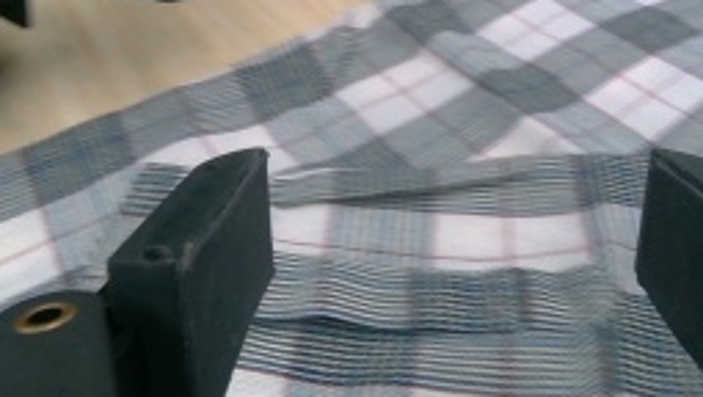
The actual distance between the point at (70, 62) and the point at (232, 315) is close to 27.8 cm.
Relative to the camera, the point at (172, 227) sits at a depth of 7.6 cm.
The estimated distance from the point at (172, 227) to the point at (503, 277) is 14.8 cm.
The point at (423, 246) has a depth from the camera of 21.4 cm.
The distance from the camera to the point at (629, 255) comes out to 19.8 cm.
